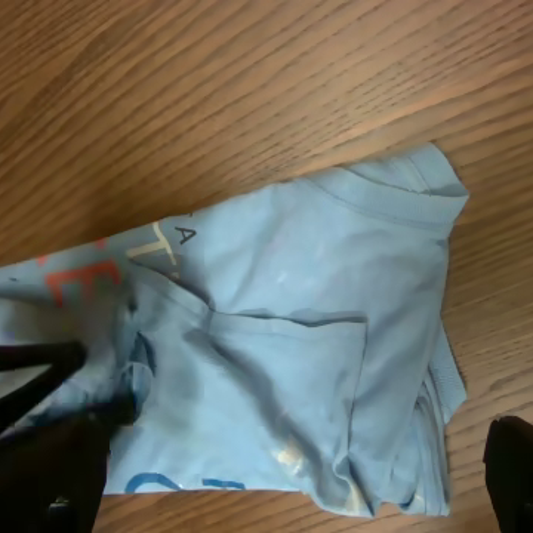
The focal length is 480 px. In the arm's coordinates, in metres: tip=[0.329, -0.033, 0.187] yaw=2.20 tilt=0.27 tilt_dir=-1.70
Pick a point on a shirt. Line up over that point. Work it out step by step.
Shirt: pixel (299, 341)
Where the gripper would land: (361, 252)
Offset right in the picture ≈ -0.035 m
Offset up in the picture ≈ -0.056 m
Picture right, in the arm's axes = (cos(yaw), sin(yaw)) = (cos(2.20), sin(2.20)) = (-0.589, 0.808)
Picture up, in the arm's axes = (-sin(yaw), cos(yaw)) = (-0.808, -0.589)
Move = offset right × picture right + offset up × picture up = -0.035 × (-0.589, 0.808) + (-0.056) × (-0.808, -0.589) = (0.066, 0.005) m
Goal = tip + move = (0.329, -0.033) + (0.066, 0.005) = (0.395, -0.028) m
Distance to move = √(0.066² + 0.005²) = 0.066 m
Already lined up (within 0.02 m)? 0.066 ≥ 0.02, so no
